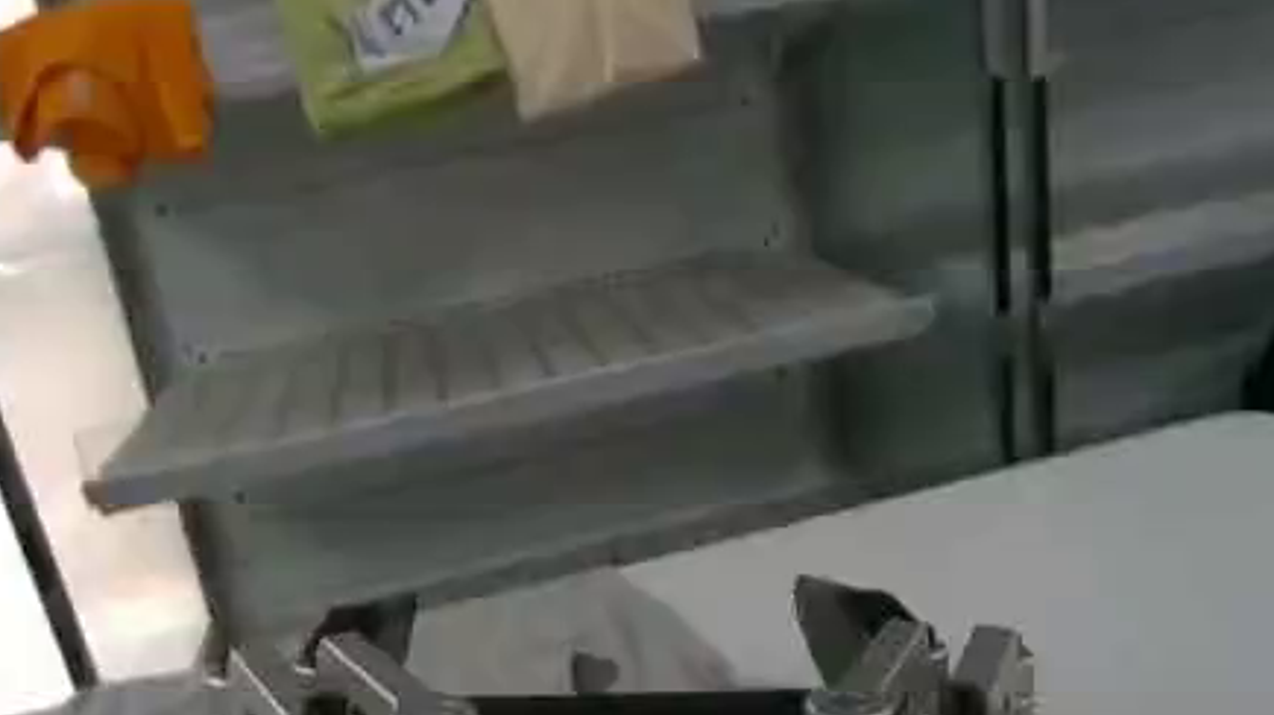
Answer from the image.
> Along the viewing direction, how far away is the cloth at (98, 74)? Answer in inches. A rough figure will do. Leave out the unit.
33
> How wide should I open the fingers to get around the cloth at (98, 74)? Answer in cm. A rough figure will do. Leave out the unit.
18
